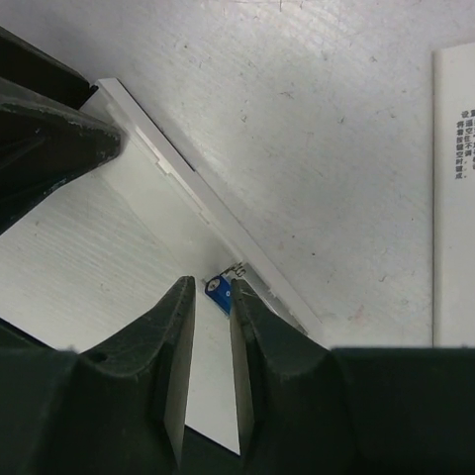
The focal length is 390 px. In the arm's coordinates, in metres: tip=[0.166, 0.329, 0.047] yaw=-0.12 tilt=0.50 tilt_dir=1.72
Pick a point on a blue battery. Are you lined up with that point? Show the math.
Blue battery: pixel (217, 287)
Spot straight below the gripper: (219, 260)
Offset right in the image ≈ 0.000 m
Offset up in the image ≈ -0.009 m
Image right, in the arm's axes = (cos(yaw), sin(yaw)) = (cos(-0.12), sin(-0.12)) = (0.993, -0.120)
Image up, in the arm's axes = (-sin(yaw), cos(yaw)) = (0.120, 0.993)
Move = offset right × image right + offset up × image up = 0.000 × (0.993, -0.120) + (-0.009) × (0.120, 0.993) = (-0.001, -0.009) m
New position = tip + move = (0.166, 0.329) + (-0.001, -0.009) = (0.165, 0.320) m
Distance to move = √((-0.001)² + (-0.009)²) = 0.009 m
Lined up (within 0.02 m)? 0.009 < 0.02, so yes
